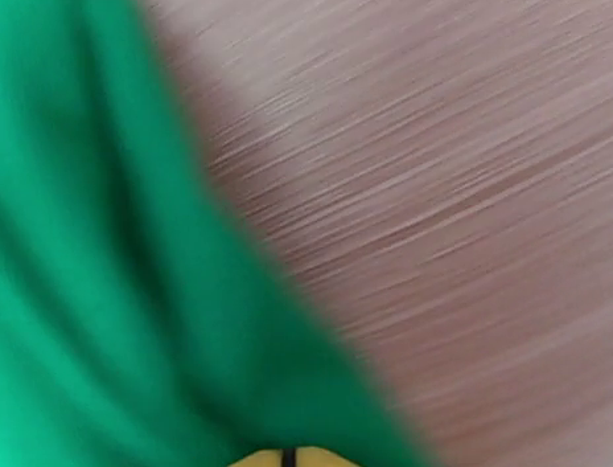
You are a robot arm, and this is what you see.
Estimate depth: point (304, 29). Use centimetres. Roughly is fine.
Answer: 10 cm, roughly.
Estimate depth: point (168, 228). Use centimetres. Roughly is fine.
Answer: 11 cm, roughly.
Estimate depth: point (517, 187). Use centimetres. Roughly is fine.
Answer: 9 cm, roughly.
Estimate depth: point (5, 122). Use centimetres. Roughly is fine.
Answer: 11 cm, roughly.
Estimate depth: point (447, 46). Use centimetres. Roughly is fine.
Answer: 10 cm, roughly.
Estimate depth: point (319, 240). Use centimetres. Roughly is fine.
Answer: 10 cm, roughly.
